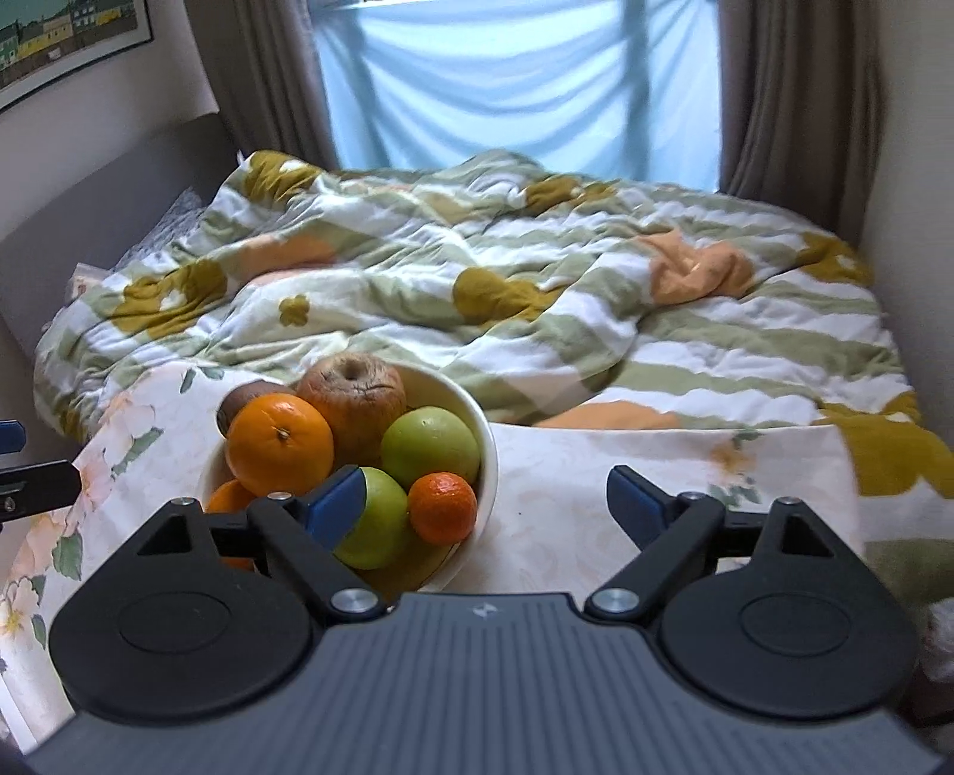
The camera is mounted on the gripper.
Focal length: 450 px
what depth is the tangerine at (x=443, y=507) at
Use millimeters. Approximately 198 mm
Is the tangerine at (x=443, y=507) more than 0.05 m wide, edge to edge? No
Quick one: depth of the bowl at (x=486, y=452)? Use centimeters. Approximately 24.3 cm
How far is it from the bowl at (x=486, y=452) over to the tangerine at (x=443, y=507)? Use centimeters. Approximately 5.2 cm
